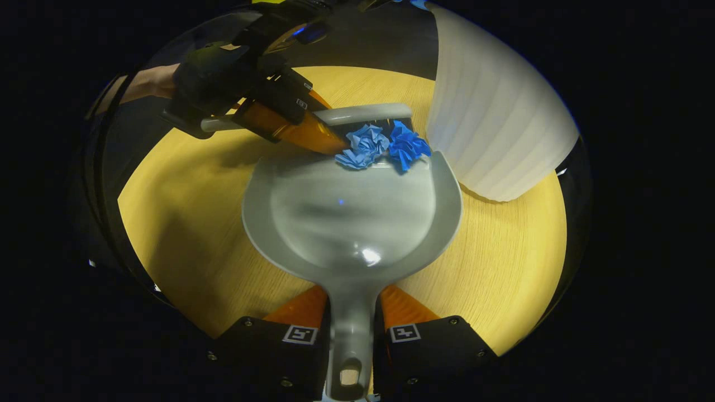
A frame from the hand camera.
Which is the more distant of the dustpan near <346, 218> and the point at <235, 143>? The point at <235, 143>.
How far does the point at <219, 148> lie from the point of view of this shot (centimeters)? 23.8 centimeters.
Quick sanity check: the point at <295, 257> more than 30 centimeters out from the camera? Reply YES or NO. NO.
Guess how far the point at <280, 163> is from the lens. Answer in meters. 0.181 meters.
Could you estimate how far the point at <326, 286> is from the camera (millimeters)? 120 millimeters.
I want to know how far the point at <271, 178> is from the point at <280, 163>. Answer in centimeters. 2.3 centimeters.
